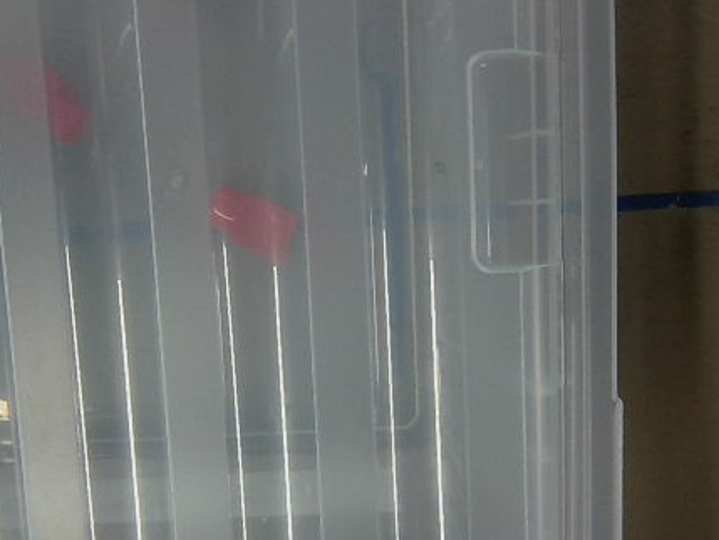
From the lens, the point at x=622, y=299 is about 0.495 m away.
Along the camera's viewing axis, the point at x=714, y=415 is 0.502 m out.
As the crow flies, the point at x=636, y=123 to the point at x=610, y=141 is 0.203 m.
The camera sees the point at x=636, y=123 at a depth of 0.488 m.
